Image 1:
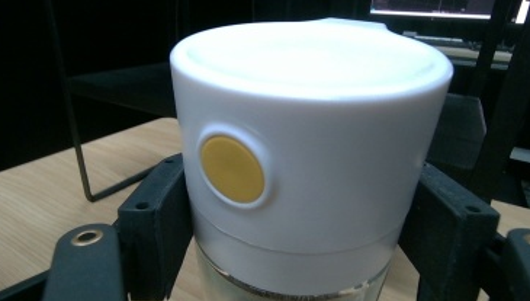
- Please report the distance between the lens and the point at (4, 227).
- ~369 mm
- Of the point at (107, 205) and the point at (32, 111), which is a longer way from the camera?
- the point at (32, 111)
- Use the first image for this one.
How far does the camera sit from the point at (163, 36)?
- ~1452 mm
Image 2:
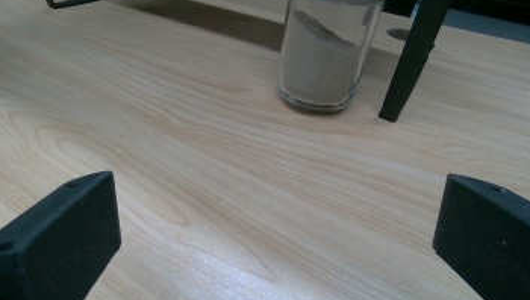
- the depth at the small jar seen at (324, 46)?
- ~228 mm
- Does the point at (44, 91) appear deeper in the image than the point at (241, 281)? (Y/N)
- Y
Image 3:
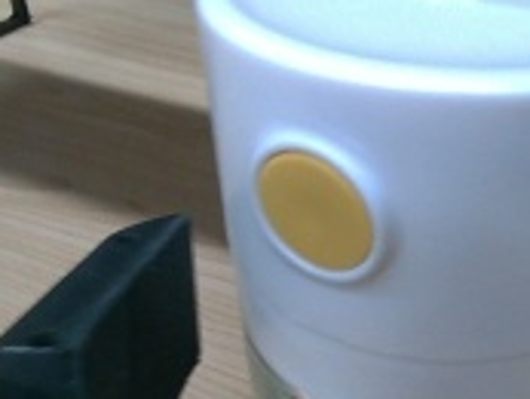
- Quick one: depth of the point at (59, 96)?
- ~325 mm
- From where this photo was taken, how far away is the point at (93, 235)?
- ~240 mm
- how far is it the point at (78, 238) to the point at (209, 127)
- ~80 mm
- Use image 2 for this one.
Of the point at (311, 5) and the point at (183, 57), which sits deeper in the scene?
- the point at (183, 57)
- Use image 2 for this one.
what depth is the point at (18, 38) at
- ~303 mm
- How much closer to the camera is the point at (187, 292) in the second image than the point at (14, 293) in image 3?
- 84 mm
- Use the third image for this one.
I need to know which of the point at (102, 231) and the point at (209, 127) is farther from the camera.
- the point at (209, 127)
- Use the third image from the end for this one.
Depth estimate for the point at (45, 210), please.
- ~404 mm
